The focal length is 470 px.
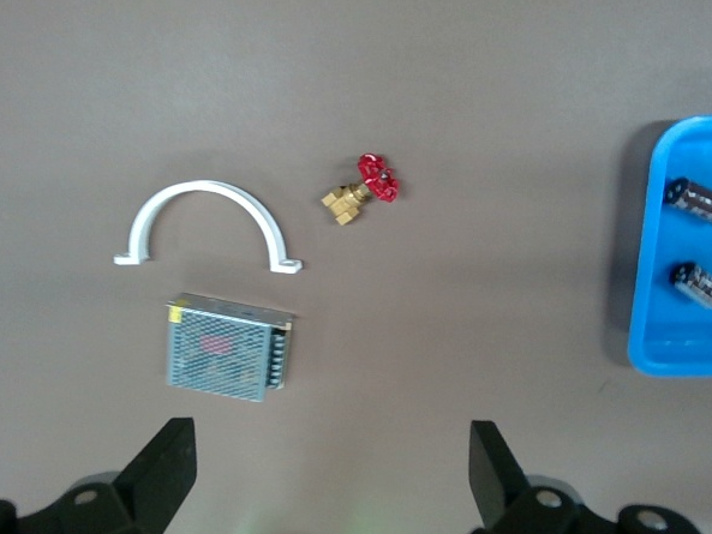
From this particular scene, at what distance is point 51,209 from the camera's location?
517 mm

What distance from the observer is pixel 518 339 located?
0.52m

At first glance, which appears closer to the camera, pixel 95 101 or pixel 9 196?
pixel 95 101

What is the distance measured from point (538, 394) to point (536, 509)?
48.0 centimetres

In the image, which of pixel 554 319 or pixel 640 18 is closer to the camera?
pixel 640 18

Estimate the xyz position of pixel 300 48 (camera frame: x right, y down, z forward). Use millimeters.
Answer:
(-53, -211, 449)

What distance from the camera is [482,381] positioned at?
0.54 meters

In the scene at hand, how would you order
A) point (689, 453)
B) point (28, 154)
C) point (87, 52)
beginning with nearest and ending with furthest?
1. point (87, 52)
2. point (28, 154)
3. point (689, 453)

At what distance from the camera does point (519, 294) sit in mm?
504

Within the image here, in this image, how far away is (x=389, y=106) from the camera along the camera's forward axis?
45.8 centimetres

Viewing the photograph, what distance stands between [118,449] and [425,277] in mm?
460

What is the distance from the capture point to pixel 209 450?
0.60 metres

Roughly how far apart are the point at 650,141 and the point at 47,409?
0.77m

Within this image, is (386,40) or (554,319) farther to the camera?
(554,319)

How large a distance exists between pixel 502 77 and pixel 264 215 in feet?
0.89

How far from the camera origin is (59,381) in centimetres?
58.3

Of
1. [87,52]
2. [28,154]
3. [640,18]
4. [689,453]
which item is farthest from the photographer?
[689,453]

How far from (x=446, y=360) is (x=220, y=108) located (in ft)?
1.20

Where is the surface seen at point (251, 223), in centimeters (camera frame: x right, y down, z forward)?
(-11.2, -4.7, 50.4)

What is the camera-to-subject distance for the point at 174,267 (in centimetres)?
52.6

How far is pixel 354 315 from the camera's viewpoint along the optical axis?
526 mm

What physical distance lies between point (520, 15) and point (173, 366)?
50.8 cm

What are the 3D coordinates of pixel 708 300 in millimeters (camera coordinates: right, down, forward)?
(354, 34, 457)
